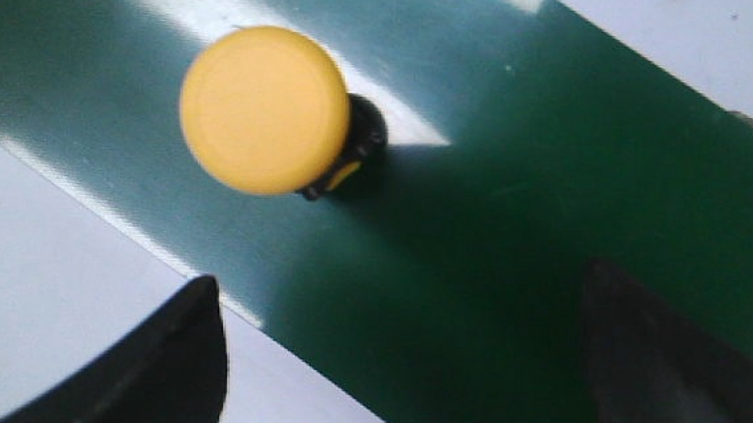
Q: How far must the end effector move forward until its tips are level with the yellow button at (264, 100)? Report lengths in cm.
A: 1.8 cm ahead.
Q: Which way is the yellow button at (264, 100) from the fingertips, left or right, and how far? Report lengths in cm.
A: 2.7 cm to the left to line up with the yellow button at (264, 100).
